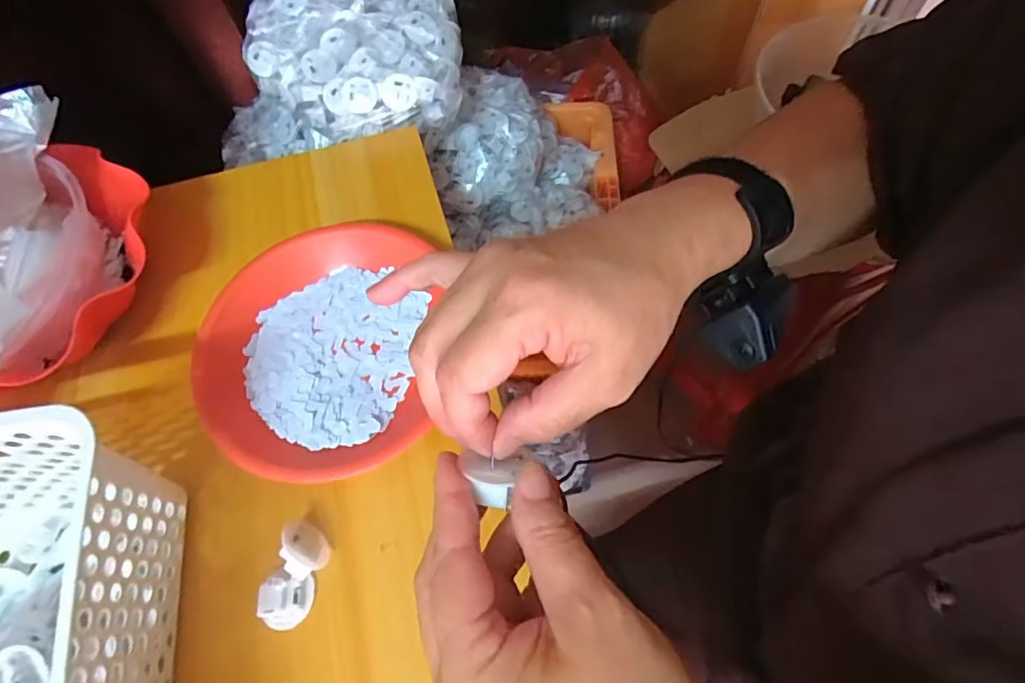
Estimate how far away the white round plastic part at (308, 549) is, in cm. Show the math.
Edge pixels: (303, 520), (303, 578)
Real size ≈ 3.5 cm
Size in pixels = 578 - 520 = 58 px
Focal length ≈ 530 px
Distance = focal length · real size / size in pixels = 530 · 3.5 / 58 = 32.0 cm
